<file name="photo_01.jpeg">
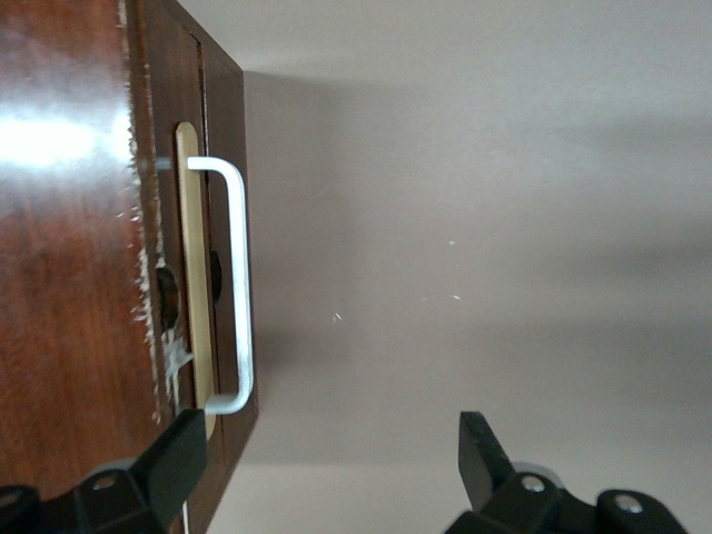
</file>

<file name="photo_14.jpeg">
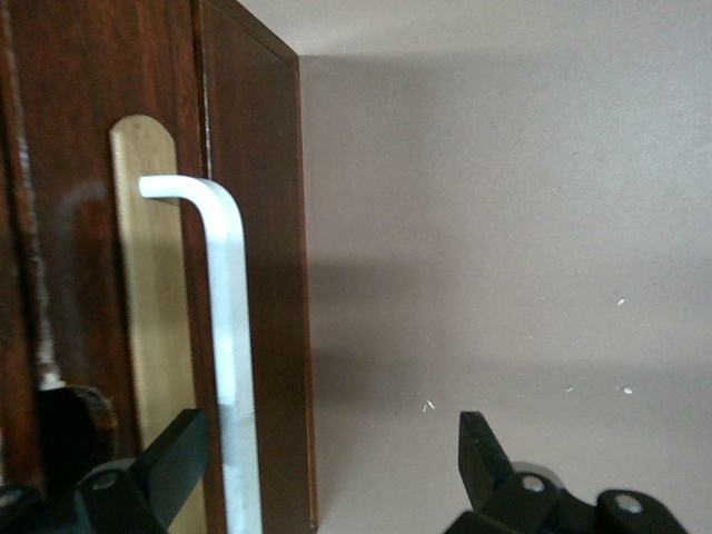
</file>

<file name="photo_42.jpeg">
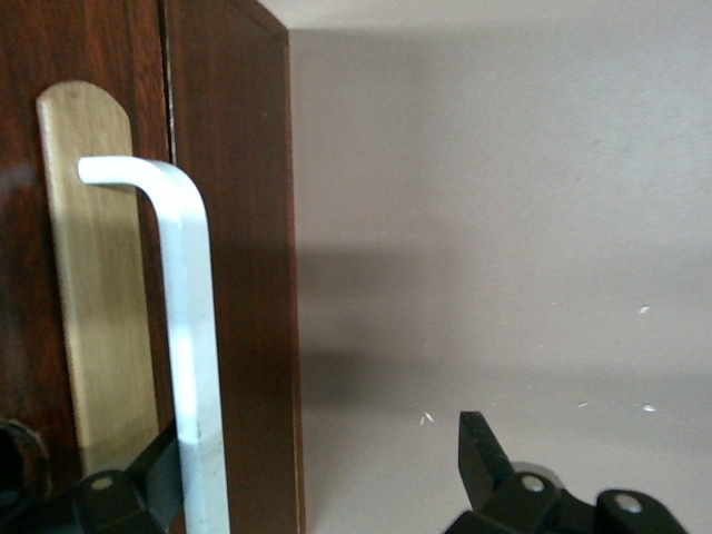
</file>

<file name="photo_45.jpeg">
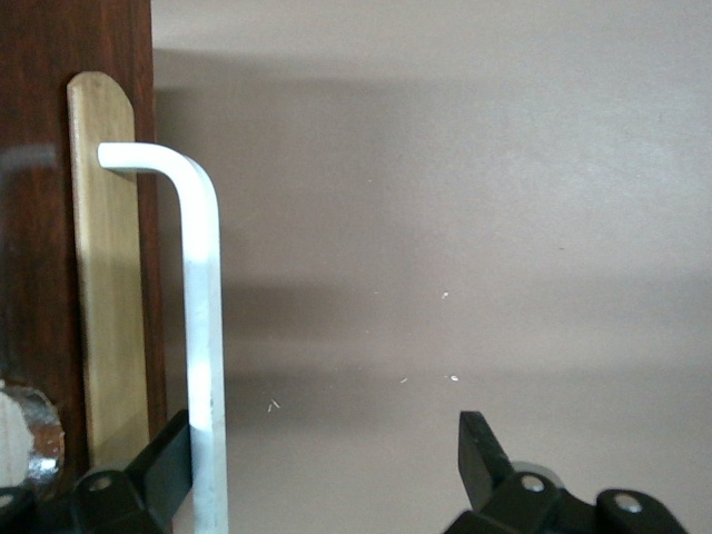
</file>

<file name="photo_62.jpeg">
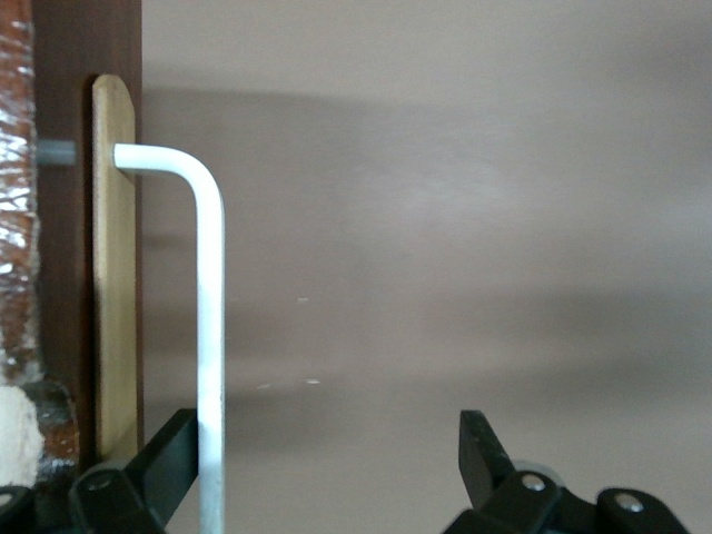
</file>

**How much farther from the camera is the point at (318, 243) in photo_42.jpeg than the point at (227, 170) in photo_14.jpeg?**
7.1 cm

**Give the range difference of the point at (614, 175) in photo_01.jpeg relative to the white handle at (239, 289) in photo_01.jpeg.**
approximately 14.0 cm

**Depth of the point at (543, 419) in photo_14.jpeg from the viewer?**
approximately 27.6 cm

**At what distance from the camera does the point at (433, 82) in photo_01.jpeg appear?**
approximately 40.1 cm

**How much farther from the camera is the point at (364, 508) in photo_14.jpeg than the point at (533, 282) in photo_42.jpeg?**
7.7 cm

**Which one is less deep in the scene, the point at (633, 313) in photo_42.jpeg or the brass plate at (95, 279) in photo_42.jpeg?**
the brass plate at (95, 279) in photo_42.jpeg

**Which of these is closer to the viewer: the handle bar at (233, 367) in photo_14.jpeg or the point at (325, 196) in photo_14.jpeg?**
the handle bar at (233, 367) in photo_14.jpeg

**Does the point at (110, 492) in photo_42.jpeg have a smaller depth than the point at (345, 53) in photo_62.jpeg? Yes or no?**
yes

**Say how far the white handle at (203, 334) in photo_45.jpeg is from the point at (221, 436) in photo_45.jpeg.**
approximately 3.5 cm

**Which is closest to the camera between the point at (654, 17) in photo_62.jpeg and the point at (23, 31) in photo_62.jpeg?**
the point at (23, 31) in photo_62.jpeg

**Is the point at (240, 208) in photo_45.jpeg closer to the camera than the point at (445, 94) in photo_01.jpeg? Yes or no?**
yes

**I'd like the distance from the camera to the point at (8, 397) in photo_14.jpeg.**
approximately 10.9 cm

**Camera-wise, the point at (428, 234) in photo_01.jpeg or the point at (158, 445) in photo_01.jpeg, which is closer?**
the point at (158, 445) in photo_01.jpeg

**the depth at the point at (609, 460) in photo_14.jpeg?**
approximately 26.9 cm

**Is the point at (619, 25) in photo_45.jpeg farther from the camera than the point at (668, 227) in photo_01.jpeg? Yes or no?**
no

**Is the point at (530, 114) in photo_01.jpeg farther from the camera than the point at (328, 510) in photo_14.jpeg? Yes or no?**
yes

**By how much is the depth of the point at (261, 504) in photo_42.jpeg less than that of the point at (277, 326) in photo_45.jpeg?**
4.9 cm

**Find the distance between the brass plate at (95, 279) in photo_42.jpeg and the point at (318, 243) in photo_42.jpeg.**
approximately 15.7 cm

